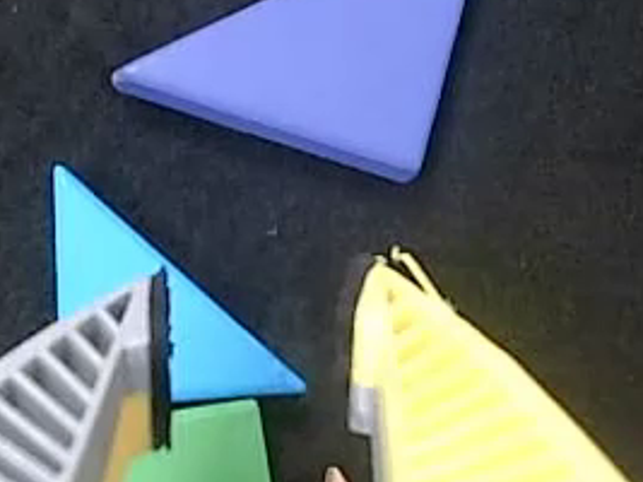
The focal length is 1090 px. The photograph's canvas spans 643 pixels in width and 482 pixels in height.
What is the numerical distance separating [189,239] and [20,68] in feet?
0.121

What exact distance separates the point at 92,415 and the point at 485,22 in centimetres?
10.2

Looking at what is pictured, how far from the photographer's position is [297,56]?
163 millimetres

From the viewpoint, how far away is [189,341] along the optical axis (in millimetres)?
152

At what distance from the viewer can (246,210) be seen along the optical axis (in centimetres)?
16.5

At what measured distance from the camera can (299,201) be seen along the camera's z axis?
167 millimetres

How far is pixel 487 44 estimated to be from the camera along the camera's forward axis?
17.7 cm

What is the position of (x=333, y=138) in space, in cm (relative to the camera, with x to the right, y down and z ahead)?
(0.2, -1.5, 16.2)

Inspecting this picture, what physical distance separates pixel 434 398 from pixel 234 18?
0.071m

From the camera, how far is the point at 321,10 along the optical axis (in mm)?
165

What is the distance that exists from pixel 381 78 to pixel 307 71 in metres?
0.011

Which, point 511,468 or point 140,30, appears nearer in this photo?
point 511,468

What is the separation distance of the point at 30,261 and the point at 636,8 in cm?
10.5

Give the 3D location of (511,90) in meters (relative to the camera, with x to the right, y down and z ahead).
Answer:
(0.030, -0.024, 0.176)

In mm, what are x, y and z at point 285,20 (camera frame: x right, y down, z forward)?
(-5, -33, 164)

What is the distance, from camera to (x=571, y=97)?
177 millimetres

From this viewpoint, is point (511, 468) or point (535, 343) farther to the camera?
point (535, 343)

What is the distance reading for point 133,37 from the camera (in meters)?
0.167

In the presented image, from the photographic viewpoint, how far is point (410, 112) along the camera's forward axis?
16.4cm
